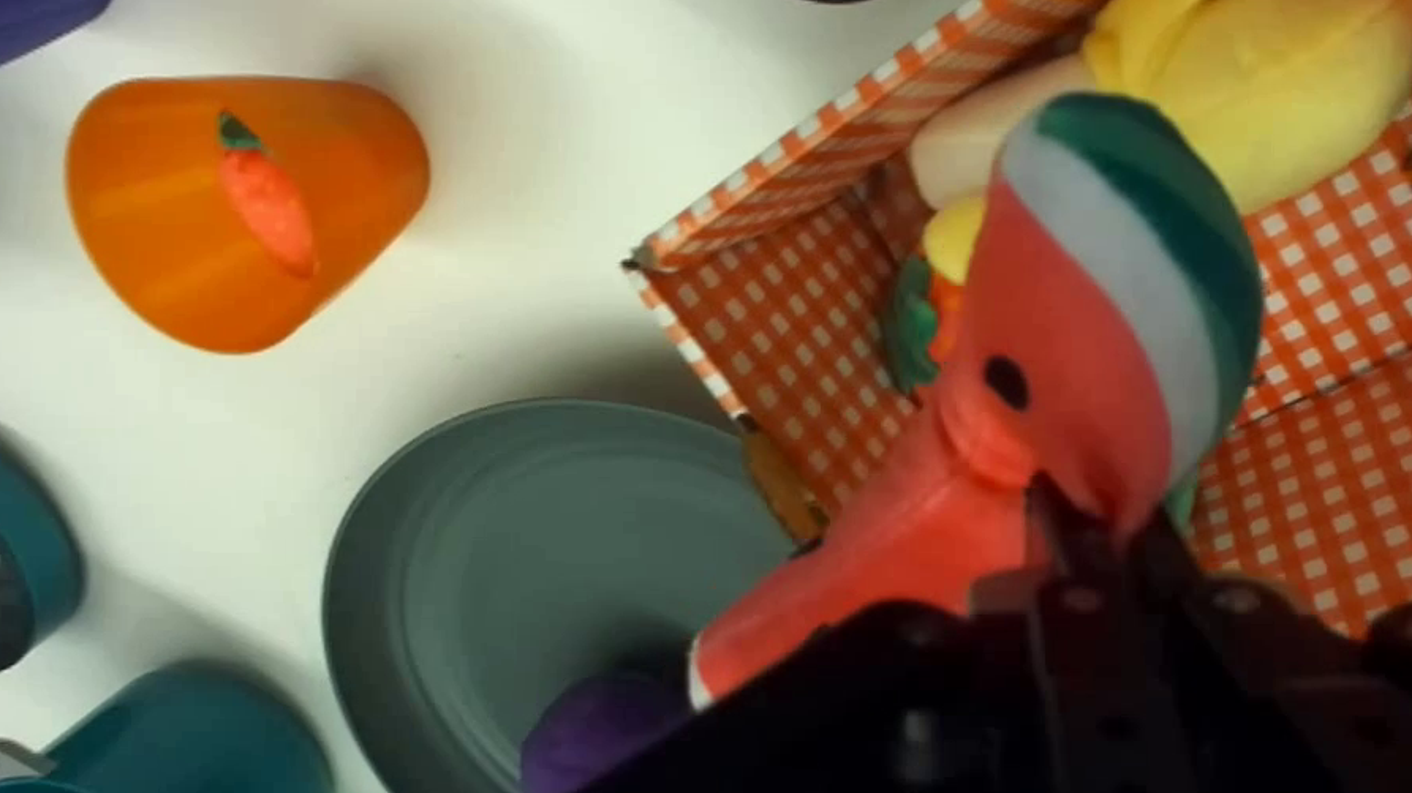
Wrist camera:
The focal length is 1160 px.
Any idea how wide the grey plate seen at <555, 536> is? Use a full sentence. The physical width of the grey plate seen at <555, 536> comes out to 11.5 centimeters.
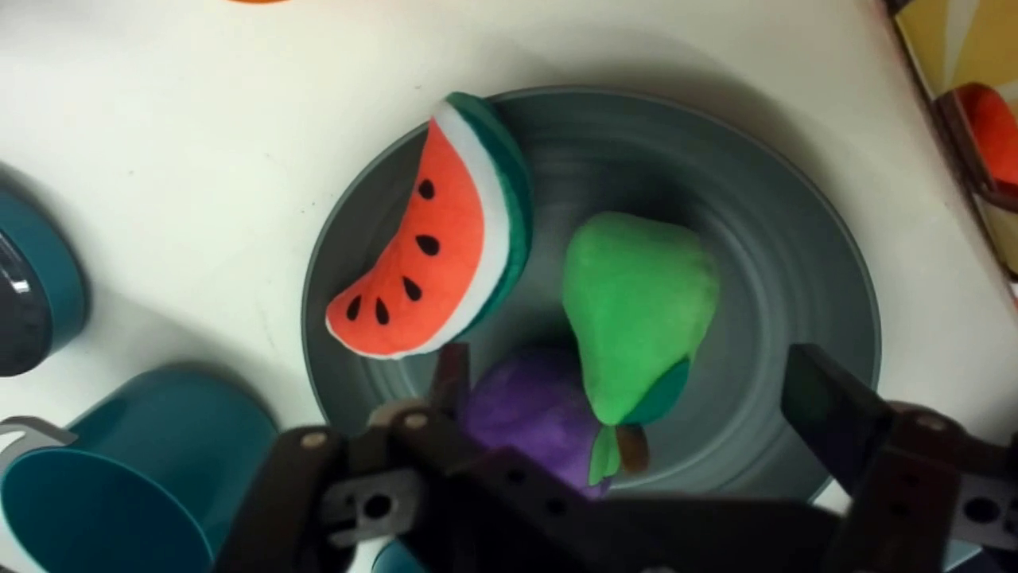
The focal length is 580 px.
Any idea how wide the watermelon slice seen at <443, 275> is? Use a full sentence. The physical width of the watermelon slice seen at <443, 275> comes out to 4.9 centimeters.
